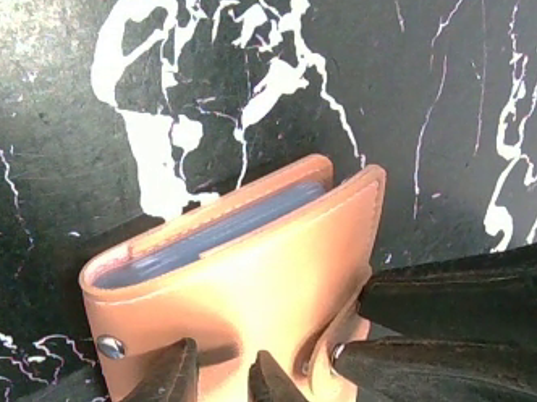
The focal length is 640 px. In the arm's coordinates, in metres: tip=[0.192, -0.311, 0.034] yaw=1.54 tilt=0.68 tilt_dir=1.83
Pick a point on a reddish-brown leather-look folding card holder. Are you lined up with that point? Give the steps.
Reddish-brown leather-look folding card holder: at (262, 268)
Spot straight below the gripper: (218, 356)
Gap right in the image: about 0.012 m
Gap up in the image: about 0.020 m
Image right, in the arm's axes = (cos(yaw), sin(yaw)) = (cos(1.54), sin(1.54)) = (0.031, 1.000)
Image up, in the arm's axes = (-sin(yaw), cos(yaw)) = (-1.000, 0.031)
Move = gap right * image right + gap up * image up = 0.012 * (0.031, 1.000) + 0.020 * (-1.000, 0.031) = (-0.020, 0.013) m
Target = tip + move = (0.192, -0.311) + (-0.020, 0.013) = (0.172, -0.298) m
Length of the move = sqrt((-0.020)^2 + 0.013^2) = 0.024 m
Lined up (within 0.02 m)? 0.024 >= 0.02, so no
